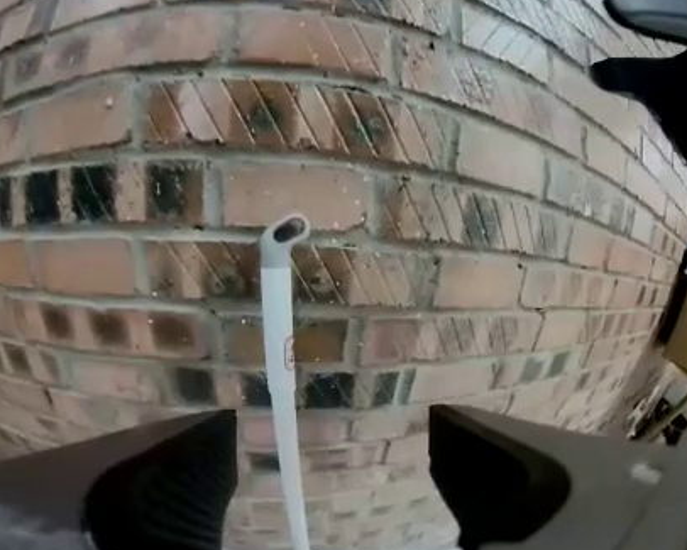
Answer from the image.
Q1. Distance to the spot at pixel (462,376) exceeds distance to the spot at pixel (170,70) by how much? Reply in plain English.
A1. Close to 14.4 cm.

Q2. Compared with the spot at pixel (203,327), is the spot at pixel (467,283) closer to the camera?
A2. No.

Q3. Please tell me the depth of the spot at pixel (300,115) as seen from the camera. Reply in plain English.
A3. Around 16.2 cm.

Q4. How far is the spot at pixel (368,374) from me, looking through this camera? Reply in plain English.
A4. 24.3 cm.

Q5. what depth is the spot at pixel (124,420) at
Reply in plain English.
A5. It's 20.5 cm away.

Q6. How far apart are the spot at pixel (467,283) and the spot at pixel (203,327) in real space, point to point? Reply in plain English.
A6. roughly 24.3 cm

